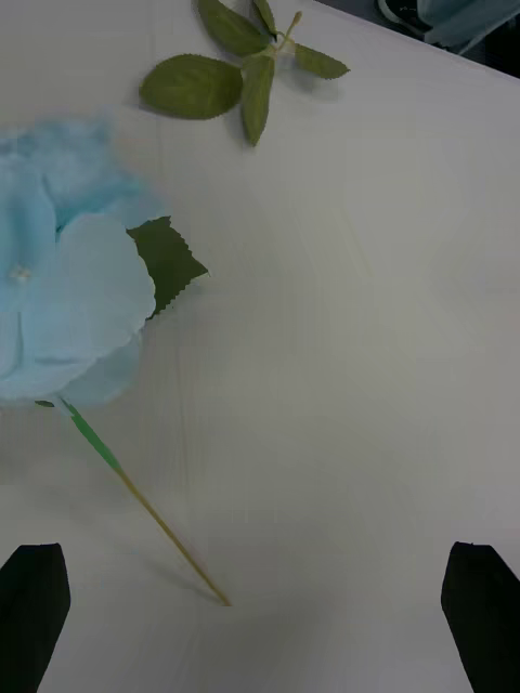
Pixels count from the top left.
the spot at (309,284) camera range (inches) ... 12.3
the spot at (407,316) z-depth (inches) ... 14.0
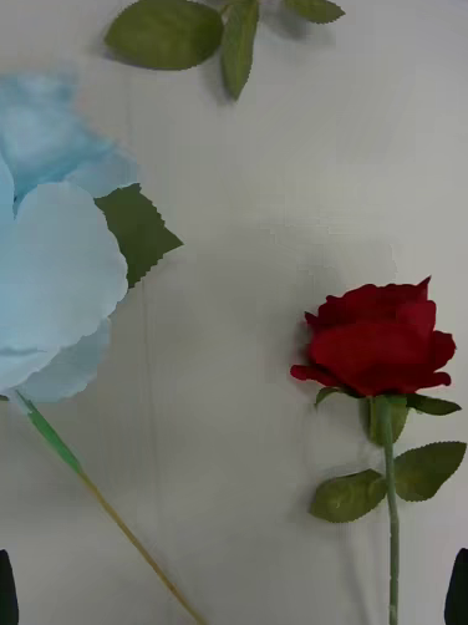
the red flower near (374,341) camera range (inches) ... 10.2
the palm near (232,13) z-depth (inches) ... 11.5
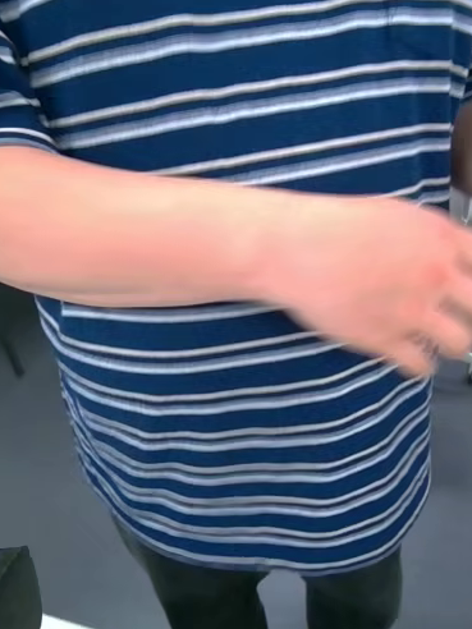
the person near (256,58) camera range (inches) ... 10.5
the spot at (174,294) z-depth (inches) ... 10.4
